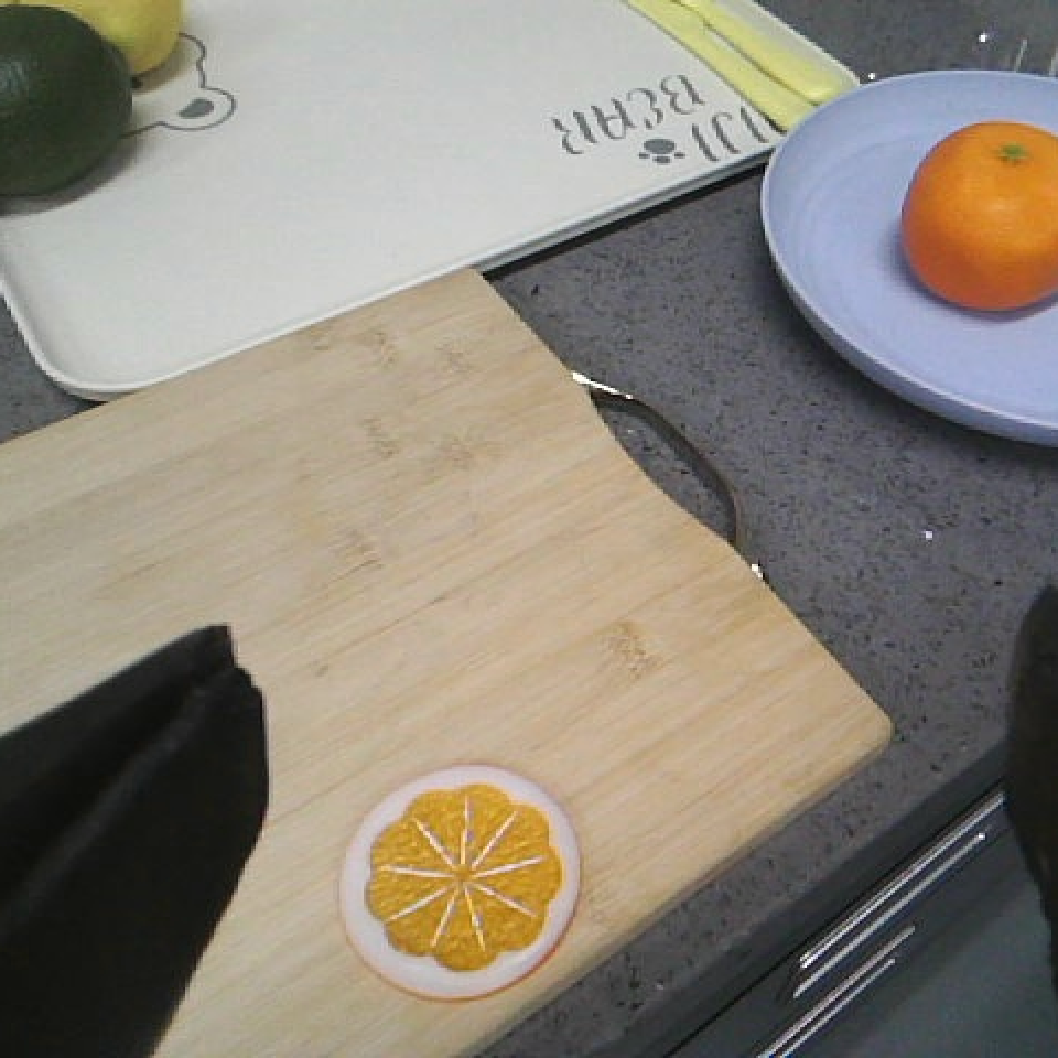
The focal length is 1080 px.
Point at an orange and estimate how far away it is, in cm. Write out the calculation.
Position in the image: (1003, 208)
Edge pixels: (1002, 122), (1002, 309)
Size in the image = 309 - 122 = 187 px
Physical size: about 7.1 cm
Depth = focal length * physical size / size in the image = 1080 * 7.1 / 187 = 41.0 cm
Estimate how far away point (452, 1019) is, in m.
0.250
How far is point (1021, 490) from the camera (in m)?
0.383
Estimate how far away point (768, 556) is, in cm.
35.7
